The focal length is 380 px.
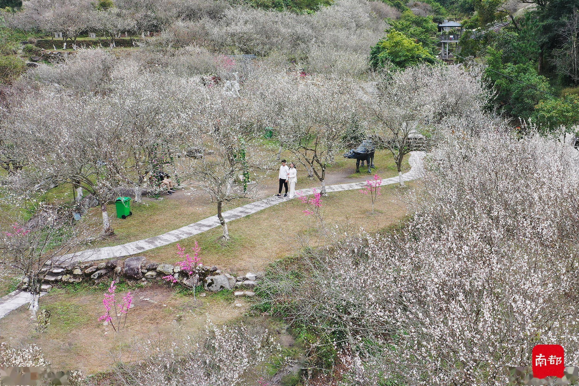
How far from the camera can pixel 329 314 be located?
1133 centimetres

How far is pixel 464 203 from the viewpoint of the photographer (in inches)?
497

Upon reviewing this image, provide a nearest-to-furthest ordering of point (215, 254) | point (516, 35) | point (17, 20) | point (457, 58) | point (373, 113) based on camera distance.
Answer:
point (215, 254), point (373, 113), point (516, 35), point (457, 58), point (17, 20)

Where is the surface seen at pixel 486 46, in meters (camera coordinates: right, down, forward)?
(19.05, -14.13, 37.19)

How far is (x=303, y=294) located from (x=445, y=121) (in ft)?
63.5

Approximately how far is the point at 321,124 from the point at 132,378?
1546 cm

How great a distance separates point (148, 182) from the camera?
1914 cm

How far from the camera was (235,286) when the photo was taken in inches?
555

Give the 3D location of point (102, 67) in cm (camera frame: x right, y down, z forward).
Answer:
(-1802, -1214, 3719)

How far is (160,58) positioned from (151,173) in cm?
2371

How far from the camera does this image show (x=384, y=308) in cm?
955

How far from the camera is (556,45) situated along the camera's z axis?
3041cm

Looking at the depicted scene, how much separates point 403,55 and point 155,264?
31.7m

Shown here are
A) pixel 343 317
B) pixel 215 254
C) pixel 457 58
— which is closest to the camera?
pixel 343 317

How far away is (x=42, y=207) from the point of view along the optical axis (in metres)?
17.4

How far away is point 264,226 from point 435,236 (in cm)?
910

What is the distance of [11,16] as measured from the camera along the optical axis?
53.5 meters

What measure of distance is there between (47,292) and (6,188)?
334 inches

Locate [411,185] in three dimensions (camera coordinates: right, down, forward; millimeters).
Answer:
(7165, -414, 22531)

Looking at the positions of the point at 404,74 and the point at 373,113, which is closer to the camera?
the point at 373,113

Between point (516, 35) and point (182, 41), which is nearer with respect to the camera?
point (516, 35)

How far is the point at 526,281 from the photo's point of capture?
7352 mm
